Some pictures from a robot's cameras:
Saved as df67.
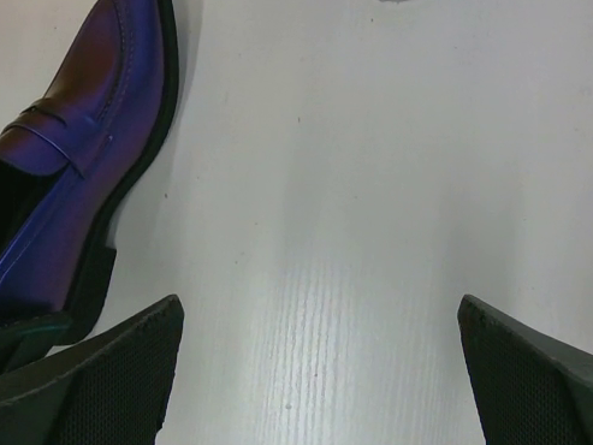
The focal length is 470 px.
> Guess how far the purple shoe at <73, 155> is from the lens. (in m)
0.317
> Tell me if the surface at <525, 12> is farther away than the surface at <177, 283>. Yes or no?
no
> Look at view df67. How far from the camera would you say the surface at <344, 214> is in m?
0.316
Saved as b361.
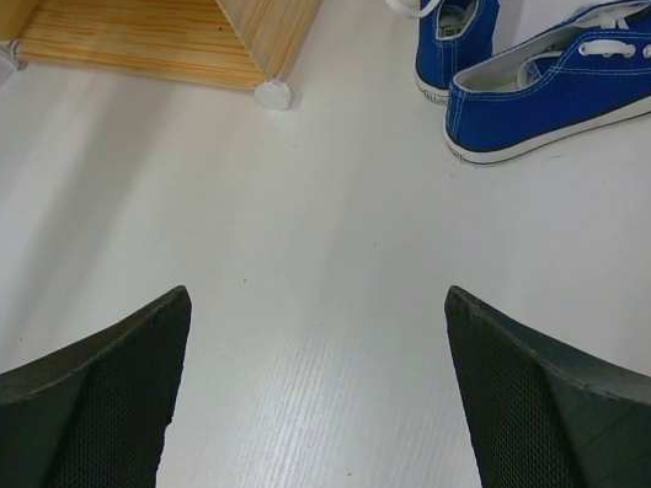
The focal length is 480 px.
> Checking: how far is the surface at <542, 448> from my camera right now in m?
0.086
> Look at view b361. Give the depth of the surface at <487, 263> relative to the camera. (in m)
0.378
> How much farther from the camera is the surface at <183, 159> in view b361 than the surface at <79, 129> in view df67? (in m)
0.175
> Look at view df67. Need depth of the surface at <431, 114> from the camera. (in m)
0.308
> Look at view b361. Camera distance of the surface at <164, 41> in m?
0.544
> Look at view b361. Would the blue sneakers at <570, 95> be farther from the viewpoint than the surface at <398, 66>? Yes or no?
no
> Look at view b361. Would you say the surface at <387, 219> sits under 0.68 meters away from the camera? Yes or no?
yes
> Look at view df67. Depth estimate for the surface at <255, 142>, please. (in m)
0.351
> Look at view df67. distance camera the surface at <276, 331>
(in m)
0.318
